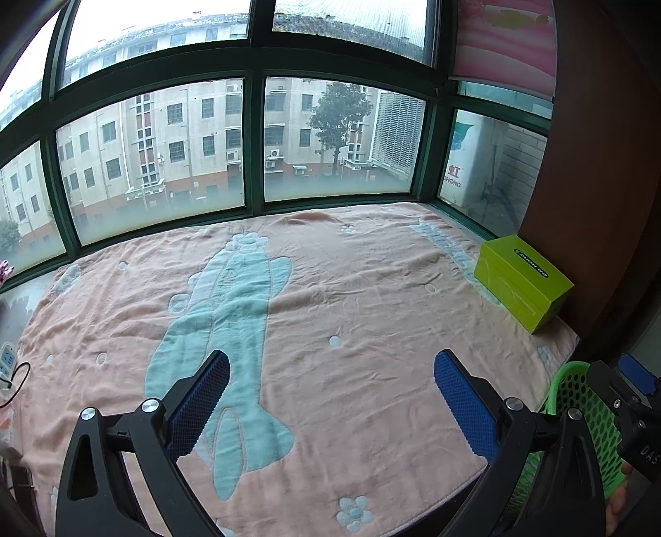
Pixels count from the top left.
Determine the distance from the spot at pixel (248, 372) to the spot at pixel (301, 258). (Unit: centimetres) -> roughly 28.2 centimetres
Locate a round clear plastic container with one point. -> not in the image
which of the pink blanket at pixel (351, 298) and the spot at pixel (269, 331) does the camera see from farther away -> the pink blanket at pixel (351, 298)
